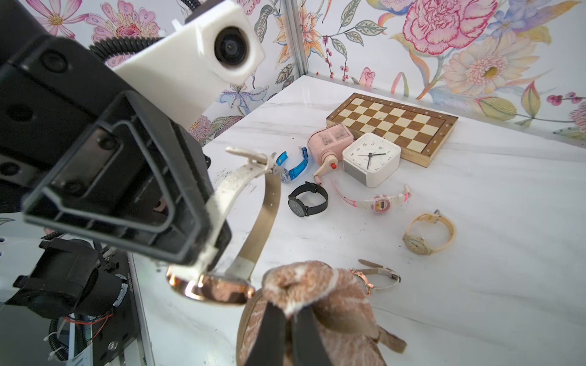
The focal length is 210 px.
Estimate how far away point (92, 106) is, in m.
0.080
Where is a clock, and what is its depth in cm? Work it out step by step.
Location: (371, 158)
Endpoints: (350, 144), (392, 172)
Size in pixels = sqrt((392 - 350)**2 + (172 - 144)**2) = 50 px
True size ~ 9.4 cm
Depth = focal length * true size / size in pixels = 210 * 9.4 / 50 = 39.5 cm
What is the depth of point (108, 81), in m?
0.082
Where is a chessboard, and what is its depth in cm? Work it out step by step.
Location: (414, 127)
Endpoints: (340, 104), (444, 143)
Size in pixels = sqrt((444 - 340)**2 + (143 - 104)**2) = 111 px
True size ~ 24.3 cm
Depth = focal length * true size / size in pixels = 210 * 24.3 / 111 = 46.0 cm
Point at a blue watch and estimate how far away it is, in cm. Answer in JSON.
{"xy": [290, 174], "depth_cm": 44.4}
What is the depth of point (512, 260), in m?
0.269
